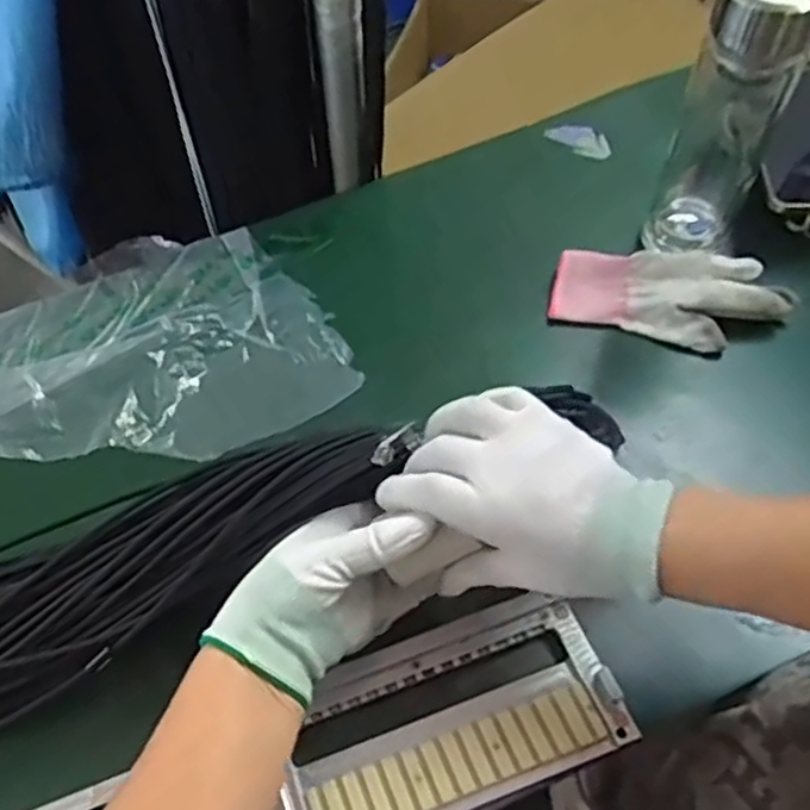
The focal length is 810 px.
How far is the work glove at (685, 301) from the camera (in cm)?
60.9
